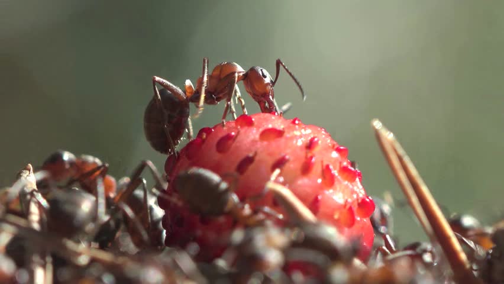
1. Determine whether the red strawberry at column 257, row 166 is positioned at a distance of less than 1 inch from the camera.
No
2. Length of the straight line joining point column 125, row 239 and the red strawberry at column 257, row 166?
About 0.3 inches apart.
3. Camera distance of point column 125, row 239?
1.8 inches or so.
